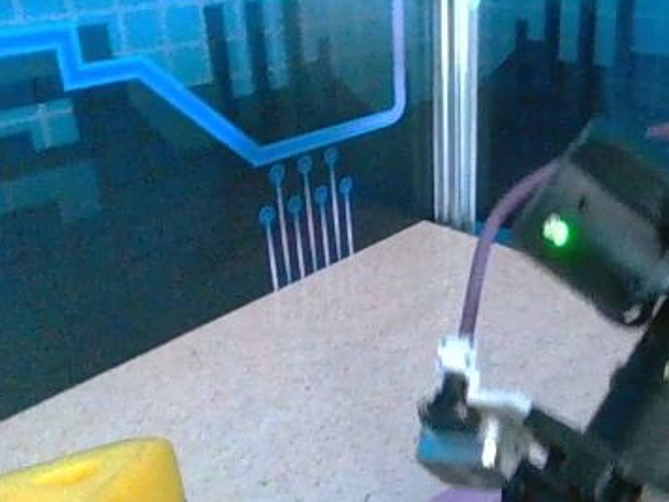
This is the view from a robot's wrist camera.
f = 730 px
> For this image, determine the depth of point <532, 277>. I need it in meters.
That's 0.772 m.
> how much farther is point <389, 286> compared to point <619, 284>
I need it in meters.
0.500 m behind.
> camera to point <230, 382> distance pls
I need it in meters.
Somewhere near 0.645 m.
